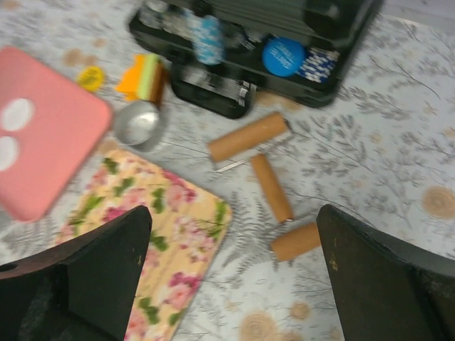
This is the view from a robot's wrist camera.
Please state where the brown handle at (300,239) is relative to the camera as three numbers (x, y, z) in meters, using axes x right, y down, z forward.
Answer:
[0.075, 0.076, 0.357]
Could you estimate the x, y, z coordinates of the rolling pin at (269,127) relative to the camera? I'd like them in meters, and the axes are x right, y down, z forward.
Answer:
[0.044, -0.061, 0.403]
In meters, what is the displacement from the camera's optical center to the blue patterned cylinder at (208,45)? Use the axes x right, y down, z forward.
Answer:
[-0.033, -0.160, 0.383]
